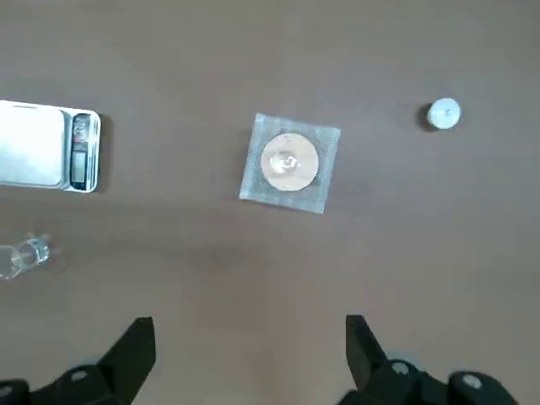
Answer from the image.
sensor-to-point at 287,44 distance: 57.6 centimetres
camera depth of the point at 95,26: 58.6 centimetres
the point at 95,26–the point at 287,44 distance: 34.8 centimetres
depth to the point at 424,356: 62.3 centimetres
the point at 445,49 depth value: 56.6 centimetres
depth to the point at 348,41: 57.1 centimetres
